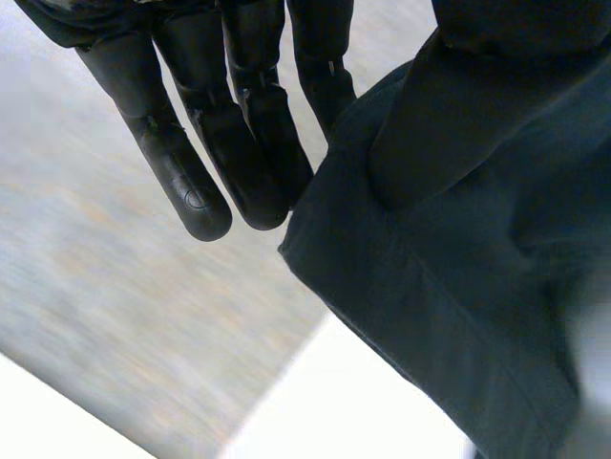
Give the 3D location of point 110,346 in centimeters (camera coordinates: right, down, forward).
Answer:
(-33.0, 19.2, 62.6)

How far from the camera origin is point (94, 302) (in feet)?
2.034

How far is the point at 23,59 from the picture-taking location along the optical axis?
595 millimetres

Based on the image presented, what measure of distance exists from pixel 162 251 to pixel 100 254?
9.9 centimetres

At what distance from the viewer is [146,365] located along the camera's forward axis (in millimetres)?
636

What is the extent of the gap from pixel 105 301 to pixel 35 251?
0.445 feet

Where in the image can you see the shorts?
(458, 267)

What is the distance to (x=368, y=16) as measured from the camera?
692 millimetres

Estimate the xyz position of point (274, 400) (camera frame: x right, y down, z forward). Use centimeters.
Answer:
(-5.6, 29.5, 65.7)

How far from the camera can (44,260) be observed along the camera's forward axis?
0.606 m

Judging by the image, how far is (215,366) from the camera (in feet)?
2.152

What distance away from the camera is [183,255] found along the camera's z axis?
2.110 feet

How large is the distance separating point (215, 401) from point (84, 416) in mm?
209

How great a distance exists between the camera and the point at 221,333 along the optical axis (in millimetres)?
657

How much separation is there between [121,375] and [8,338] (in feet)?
0.607
